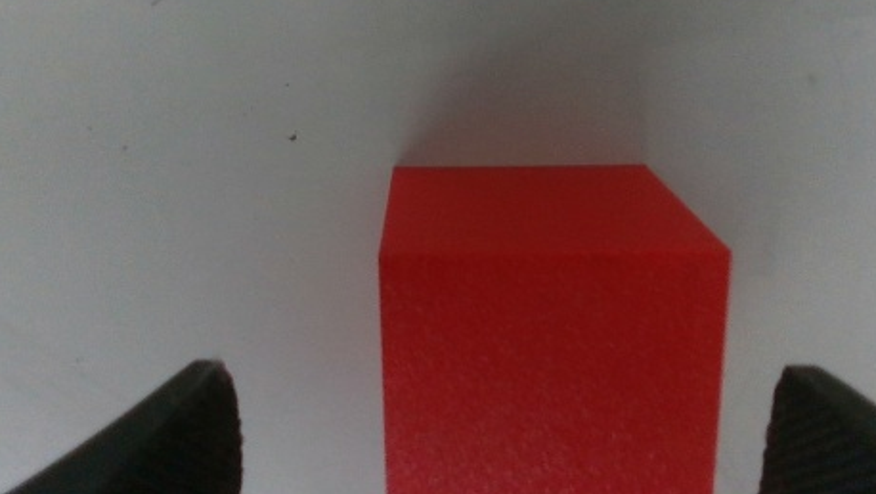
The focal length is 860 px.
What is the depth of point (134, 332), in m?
0.17
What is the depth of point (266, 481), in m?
0.18
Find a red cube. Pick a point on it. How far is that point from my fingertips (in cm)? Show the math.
Where the fingertips would meet: pixel (505, 426), depth ≈ 11.9 cm
Red cube: pixel (557, 267), depth ≈ 12.5 cm
Forward = object depth − fingertip depth = 12.5 − 11.9 = 0.6 cm
Right of the fingertips ≈ 0.8 cm
Down from the fingertips ≈ -2.1 cm
Total distance = √(forward² + right² + down²) = √(0.6² + 0.8² + (-2.1)²) = 2.3 cm
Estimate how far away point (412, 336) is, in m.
0.13
